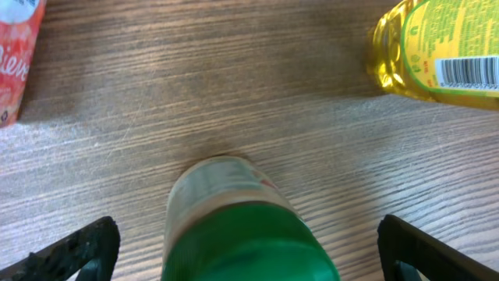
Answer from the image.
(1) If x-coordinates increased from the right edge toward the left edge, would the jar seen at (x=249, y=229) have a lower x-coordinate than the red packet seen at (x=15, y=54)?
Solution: Yes
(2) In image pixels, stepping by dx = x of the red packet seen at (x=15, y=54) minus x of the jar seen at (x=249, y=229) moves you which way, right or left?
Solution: Left
